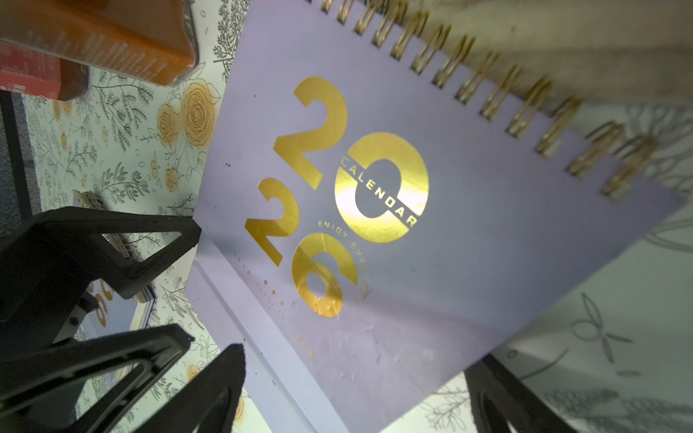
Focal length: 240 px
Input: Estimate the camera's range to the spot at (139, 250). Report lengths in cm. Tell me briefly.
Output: The distance from the camera to the spot at (139, 250) is 23.4 centimetres.
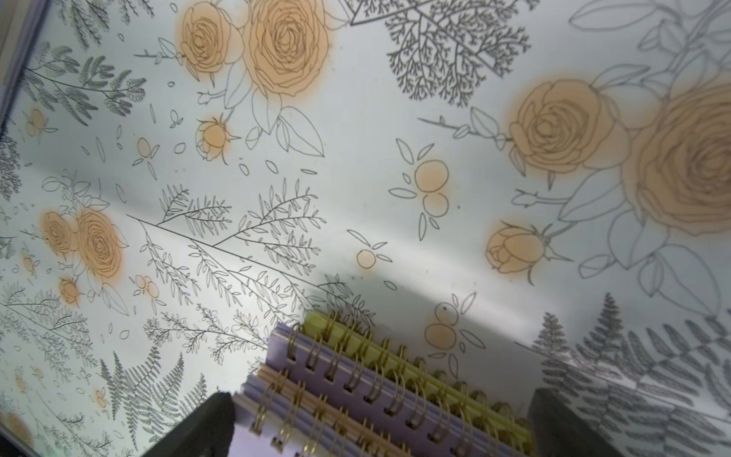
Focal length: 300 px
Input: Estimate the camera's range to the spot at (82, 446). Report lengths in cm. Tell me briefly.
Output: The distance from the camera to the spot at (82, 446) is 25.9 centimetres.
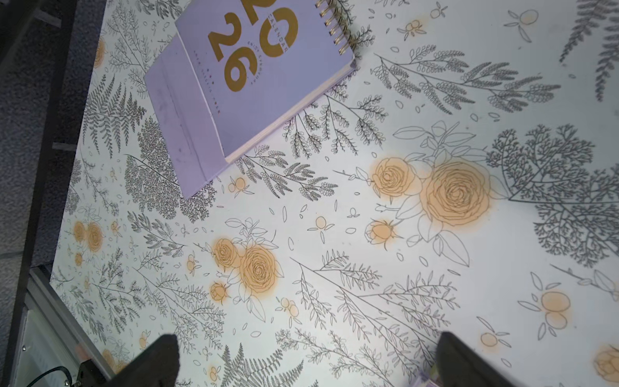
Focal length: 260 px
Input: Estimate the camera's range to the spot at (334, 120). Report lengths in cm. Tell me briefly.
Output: The distance from the camera to the spot at (334, 120) is 21.2 centimetres.
